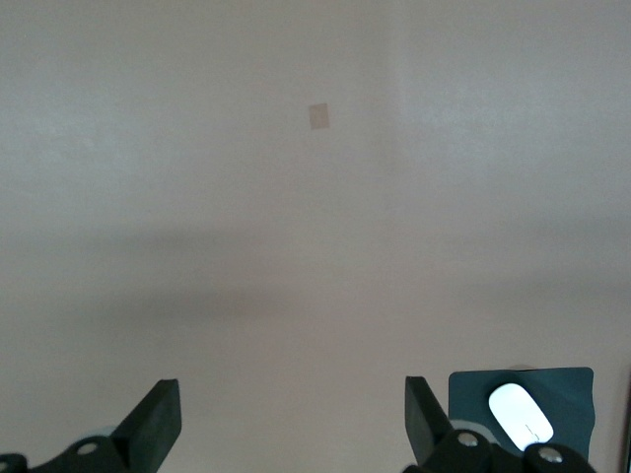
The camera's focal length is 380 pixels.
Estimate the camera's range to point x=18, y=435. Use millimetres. 556 millimetres.
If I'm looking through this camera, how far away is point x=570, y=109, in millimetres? 476 millimetres.
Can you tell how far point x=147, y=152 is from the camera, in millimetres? 489 millimetres.
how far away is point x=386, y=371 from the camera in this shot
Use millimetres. 537 millimetres.
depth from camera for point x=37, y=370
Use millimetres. 539 millimetres.
